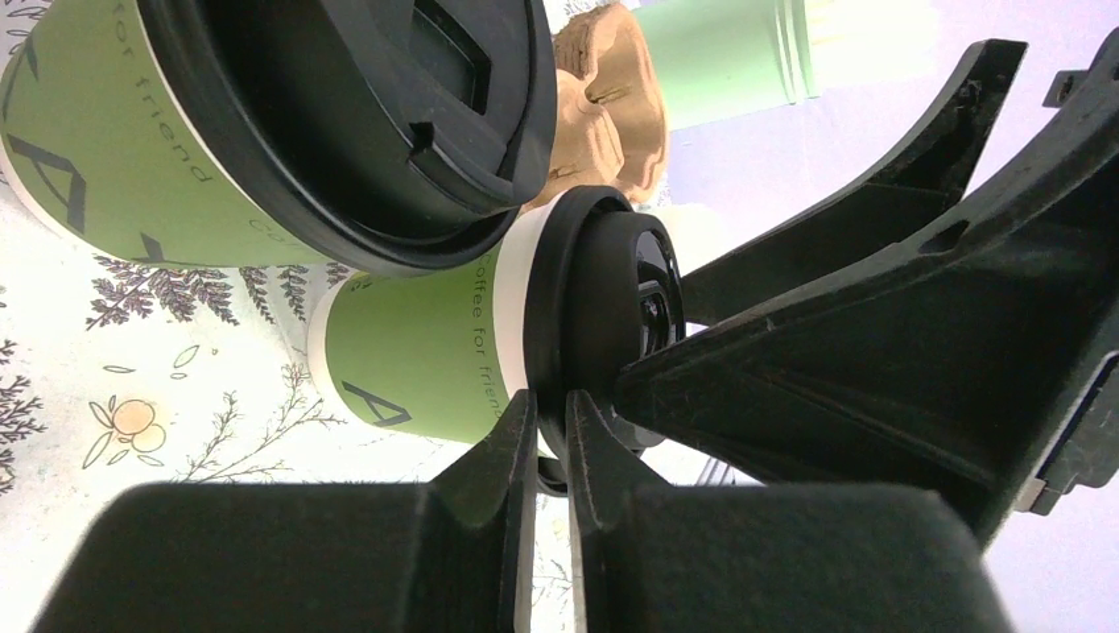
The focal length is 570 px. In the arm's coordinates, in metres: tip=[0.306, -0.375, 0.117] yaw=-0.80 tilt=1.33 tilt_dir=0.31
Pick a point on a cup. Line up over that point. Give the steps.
Cup: pixel (254, 132)
Going straight down, the gripper lands at: (554, 394)
Error right in the image ≈ -0.087 m
Error up in the image ≈ 0.033 m
Image right, in the arm's axes = (cos(yaw), sin(yaw)) = (cos(-0.80), sin(-0.80)) = (0.697, -0.717)
Image up, in the arm's axes = (-sin(yaw), cos(yaw)) = (0.717, 0.697)
Move = error right · image right + error up · image up = -0.087 · (0.697, -0.717) + 0.033 · (0.717, 0.697) = (-0.037, 0.085) m
Target = tip + move = (0.306, -0.375) + (-0.037, 0.085) = (0.269, -0.290) m
Distance to move = √((-0.037)² + 0.085²) = 0.093 m
Lined up before moving (within 0.02 m)? 0.093 ≥ 0.02, so no
